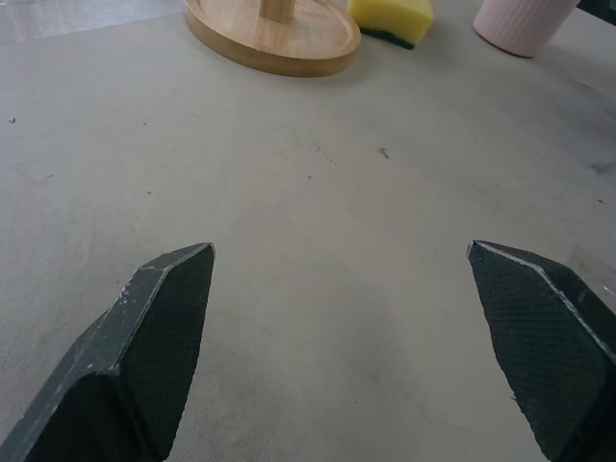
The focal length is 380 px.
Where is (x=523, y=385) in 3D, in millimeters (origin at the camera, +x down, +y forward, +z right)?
(32, 79, 45)

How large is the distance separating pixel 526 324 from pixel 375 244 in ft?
0.295

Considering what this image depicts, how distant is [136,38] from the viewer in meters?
0.215

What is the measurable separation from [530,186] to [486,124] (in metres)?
0.059

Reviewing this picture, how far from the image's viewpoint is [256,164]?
178 millimetres

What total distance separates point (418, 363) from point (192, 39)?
22.1 centimetres

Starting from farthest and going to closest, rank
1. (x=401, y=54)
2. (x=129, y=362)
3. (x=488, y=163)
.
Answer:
(x=401, y=54) > (x=488, y=163) > (x=129, y=362)

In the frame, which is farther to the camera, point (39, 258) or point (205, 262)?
point (39, 258)

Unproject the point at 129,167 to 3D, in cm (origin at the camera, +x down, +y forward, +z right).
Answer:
(-2.7, 15.6, -7.4)

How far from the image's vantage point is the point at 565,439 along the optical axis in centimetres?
6.6

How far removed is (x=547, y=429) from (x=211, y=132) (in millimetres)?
169

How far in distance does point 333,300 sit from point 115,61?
169 mm

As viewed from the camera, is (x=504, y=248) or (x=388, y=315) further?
(x=388, y=315)

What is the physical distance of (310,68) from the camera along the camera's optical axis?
0.780 ft

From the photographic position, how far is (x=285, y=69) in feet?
0.762

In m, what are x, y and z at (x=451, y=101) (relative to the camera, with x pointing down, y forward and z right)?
(-0.094, 0.270, 0.103)

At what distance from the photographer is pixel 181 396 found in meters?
0.076

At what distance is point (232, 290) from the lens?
5.28 inches

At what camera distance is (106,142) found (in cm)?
16.1

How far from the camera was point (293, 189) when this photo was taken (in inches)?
6.85

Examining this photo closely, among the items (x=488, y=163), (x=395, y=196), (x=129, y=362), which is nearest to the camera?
(x=129, y=362)

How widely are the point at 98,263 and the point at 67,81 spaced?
0.105 meters

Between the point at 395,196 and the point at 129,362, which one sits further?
the point at 395,196
